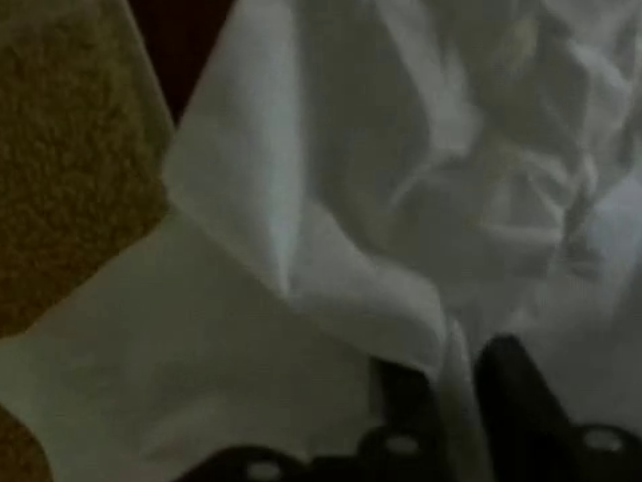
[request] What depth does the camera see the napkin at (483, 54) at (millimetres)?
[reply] 159 millimetres.
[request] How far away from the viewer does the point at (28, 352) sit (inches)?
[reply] 6.9 inches.
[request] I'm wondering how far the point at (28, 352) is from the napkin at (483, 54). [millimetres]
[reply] 95 millimetres.
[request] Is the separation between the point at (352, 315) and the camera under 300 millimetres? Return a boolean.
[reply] True
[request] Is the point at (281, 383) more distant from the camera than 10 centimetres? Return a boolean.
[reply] True
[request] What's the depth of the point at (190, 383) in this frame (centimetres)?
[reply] 16.7 centimetres.
